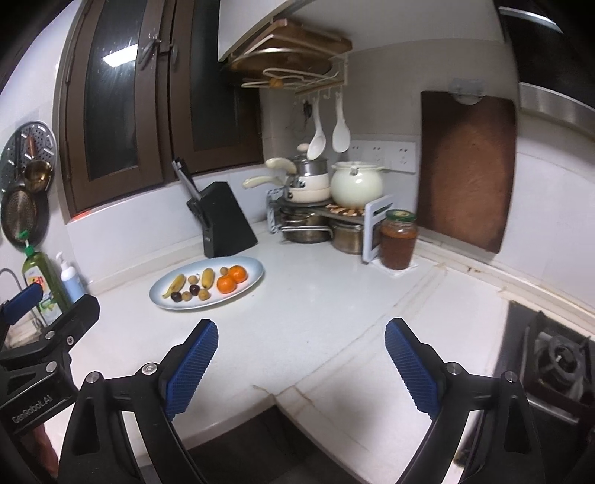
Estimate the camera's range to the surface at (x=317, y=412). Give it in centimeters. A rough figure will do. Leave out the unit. 26
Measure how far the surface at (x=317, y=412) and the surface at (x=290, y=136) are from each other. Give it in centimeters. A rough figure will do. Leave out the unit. 87
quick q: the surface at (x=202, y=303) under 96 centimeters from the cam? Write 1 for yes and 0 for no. 1
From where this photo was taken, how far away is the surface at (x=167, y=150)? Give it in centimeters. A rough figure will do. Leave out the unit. 61
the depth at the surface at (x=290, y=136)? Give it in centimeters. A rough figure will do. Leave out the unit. 80
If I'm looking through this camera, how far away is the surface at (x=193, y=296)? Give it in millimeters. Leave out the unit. 513
